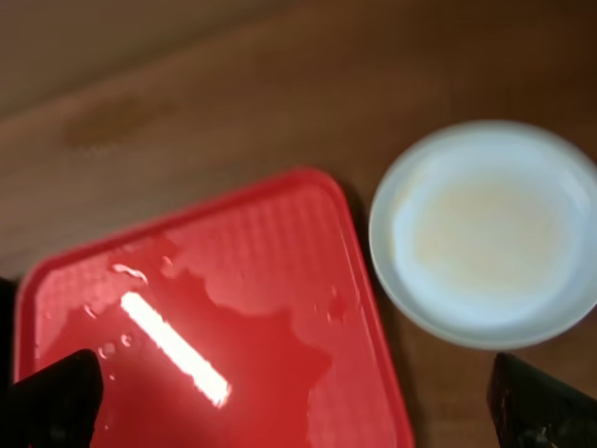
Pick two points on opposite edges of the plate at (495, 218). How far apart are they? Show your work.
True size ≈ 20.1 cm
Opposite edges: (496, 121), (496, 349)
Size in pixels = 349 - 121 = 228 px
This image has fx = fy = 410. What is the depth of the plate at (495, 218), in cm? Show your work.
Distance from the camera = focal length · true size / size in pixels = 410 · 20.1 / 228 = 36.1 cm
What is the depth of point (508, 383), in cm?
8.7
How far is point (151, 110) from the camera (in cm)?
53.0
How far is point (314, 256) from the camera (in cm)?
40.0
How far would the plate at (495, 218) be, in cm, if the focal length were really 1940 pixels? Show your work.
Distance from the camera = focal length · true size / size in pixels = 1940 · 20.1 / 228 = 171.0 cm
